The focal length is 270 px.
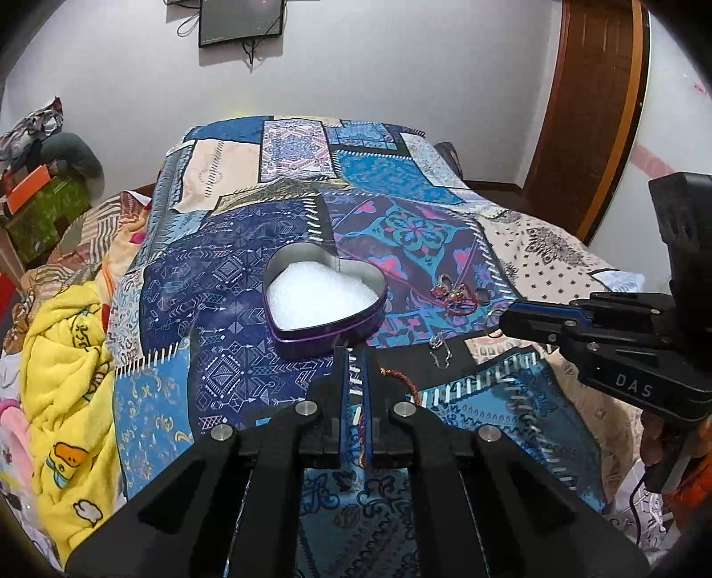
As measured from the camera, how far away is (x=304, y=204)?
312 millimetres

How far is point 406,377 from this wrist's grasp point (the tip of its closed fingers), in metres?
0.078

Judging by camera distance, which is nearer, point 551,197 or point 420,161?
point 420,161

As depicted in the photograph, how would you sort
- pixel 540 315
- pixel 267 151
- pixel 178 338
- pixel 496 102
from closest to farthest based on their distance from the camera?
1. pixel 540 315
2. pixel 178 338
3. pixel 267 151
4. pixel 496 102

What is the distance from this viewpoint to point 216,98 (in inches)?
39.06

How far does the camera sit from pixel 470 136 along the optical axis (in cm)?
156.1

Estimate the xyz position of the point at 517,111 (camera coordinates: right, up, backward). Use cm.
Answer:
(119.6, 130.6, -146.5)

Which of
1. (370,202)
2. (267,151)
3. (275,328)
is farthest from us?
(267,151)

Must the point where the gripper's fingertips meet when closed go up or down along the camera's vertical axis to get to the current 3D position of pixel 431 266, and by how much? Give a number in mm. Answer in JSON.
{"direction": "up", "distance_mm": 57}

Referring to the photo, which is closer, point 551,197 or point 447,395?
point 447,395

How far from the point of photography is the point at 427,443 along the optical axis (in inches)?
2.52

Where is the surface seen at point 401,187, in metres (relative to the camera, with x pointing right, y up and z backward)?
(0.094, 0.212, -0.555)

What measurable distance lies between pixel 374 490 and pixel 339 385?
0.300ft

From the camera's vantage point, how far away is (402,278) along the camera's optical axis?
0.271 meters

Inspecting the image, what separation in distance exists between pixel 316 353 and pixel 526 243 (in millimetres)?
321

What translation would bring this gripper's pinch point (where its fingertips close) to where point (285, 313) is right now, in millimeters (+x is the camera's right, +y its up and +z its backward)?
(-53, 15, -67)

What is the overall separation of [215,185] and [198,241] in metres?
0.291

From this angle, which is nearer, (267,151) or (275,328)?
(275,328)

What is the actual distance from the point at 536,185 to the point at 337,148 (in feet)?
6.290

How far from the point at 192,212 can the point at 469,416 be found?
45.4 cm

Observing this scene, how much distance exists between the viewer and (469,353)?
0.715 feet

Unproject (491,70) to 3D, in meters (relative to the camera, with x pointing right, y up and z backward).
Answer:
(0.883, 1.421, -1.203)

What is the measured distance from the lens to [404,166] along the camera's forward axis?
0.653 m

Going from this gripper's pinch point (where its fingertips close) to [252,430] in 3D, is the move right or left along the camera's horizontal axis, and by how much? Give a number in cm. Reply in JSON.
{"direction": "left", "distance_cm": 3.2}

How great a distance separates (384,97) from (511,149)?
1.165 m

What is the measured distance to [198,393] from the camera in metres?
0.161

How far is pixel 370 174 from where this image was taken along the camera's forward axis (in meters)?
0.596
